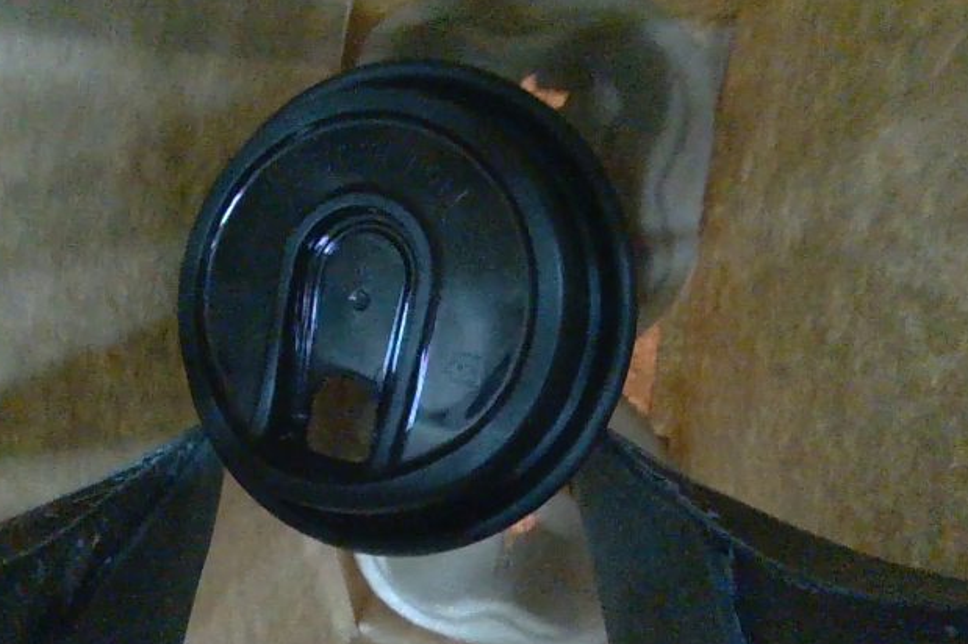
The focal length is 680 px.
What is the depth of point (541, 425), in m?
0.112
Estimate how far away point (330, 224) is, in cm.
11.9
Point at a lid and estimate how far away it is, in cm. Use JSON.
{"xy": [408, 311], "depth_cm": 11.5}
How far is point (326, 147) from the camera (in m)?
0.118
